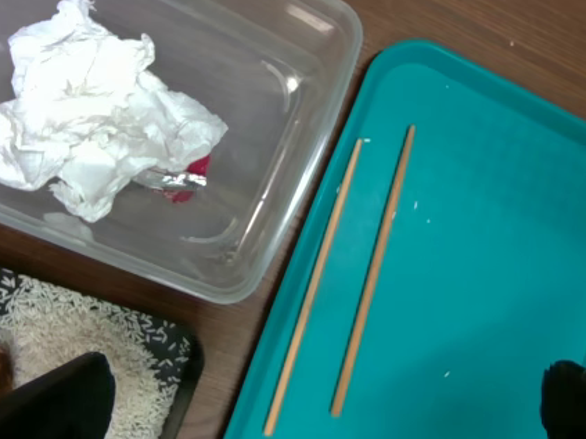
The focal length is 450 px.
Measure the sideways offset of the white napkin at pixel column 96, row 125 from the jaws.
Maybe 142 mm to the left.
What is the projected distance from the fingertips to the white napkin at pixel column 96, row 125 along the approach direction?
Close to 198 mm.
